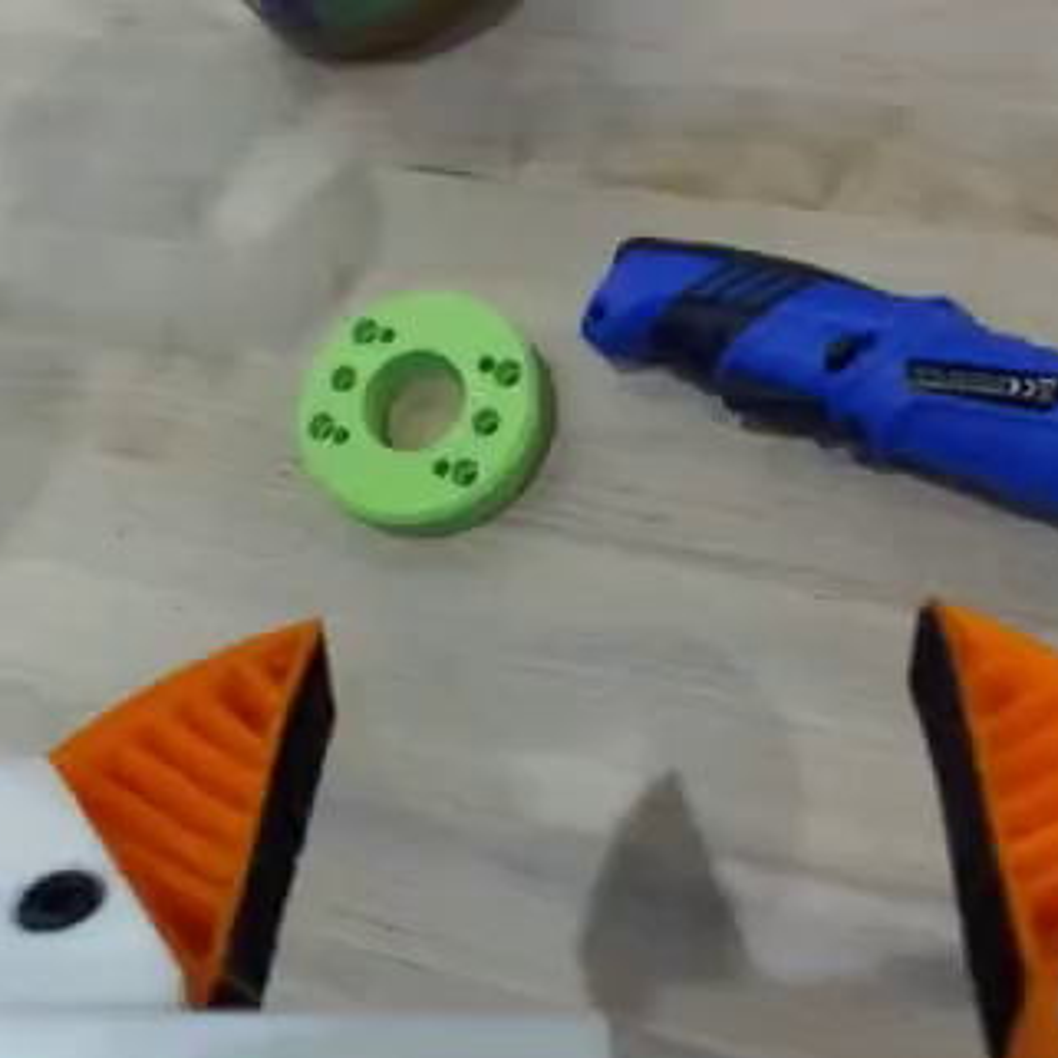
### Looking at the picture, what's the actual width of the green disc at 433,489? Report lengths in cm.
Approx. 8.4 centimetres

### Can you tell how far the green disc at 433,489 is from the camera? Report lengths in cm.
Approx. 40.8 centimetres

### How much distance separates the camera from the blue screwdriver at 835,360? Report lengths in cm.
Approx. 37.1 centimetres

### Distance of the blue screwdriver at 835,360 relative to the green disc at 433,489? Report lengths in cm.
Approx. 13.9 centimetres

